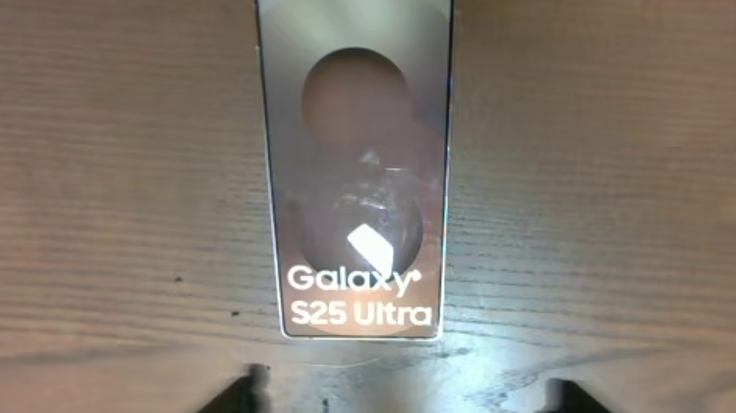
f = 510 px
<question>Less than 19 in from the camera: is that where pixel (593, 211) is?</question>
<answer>yes</answer>
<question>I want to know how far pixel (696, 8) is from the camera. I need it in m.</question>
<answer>From where the picture was taken, pixel (696, 8) is about 0.20 m away.</answer>
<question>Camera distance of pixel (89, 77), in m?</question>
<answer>Pixel (89, 77) appears at a camera distance of 0.22 m.</answer>
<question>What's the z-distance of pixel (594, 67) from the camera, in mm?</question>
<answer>Measured from the camera, pixel (594, 67) is 210 mm away.</answer>
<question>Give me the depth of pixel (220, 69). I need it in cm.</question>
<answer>The camera is separated from pixel (220, 69) by 22 cm.</answer>
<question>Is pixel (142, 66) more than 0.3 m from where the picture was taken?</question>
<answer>no</answer>
